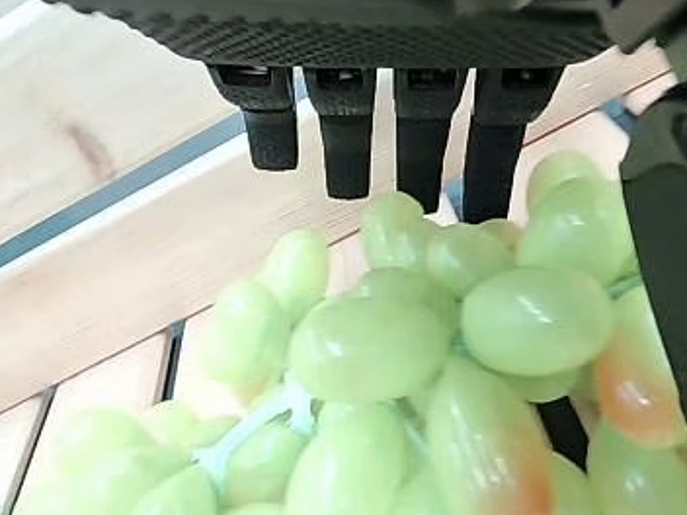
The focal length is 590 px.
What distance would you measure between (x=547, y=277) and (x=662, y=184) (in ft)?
0.179

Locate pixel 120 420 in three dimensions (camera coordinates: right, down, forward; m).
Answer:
(-0.060, 0.044, 0.165)

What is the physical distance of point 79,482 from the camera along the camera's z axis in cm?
14.4

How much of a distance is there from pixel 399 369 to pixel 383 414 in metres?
0.012

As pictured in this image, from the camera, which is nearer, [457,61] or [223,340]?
[457,61]

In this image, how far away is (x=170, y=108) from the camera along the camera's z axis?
0.218 meters

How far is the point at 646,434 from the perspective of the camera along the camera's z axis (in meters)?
0.112

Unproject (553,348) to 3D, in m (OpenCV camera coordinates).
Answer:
(0.039, 0.017, 0.108)

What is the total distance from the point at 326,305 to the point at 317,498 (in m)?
0.040

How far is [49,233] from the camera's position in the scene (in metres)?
0.245

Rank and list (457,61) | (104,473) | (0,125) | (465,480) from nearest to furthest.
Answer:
(457,61), (465,480), (104,473), (0,125)

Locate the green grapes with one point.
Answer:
(393, 475)

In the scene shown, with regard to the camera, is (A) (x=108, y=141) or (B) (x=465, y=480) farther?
(A) (x=108, y=141)

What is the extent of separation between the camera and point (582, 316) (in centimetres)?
10.8

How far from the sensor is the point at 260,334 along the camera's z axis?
0.168 metres

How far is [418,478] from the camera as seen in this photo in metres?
0.122

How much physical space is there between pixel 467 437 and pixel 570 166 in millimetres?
82

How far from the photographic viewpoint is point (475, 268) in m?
0.131
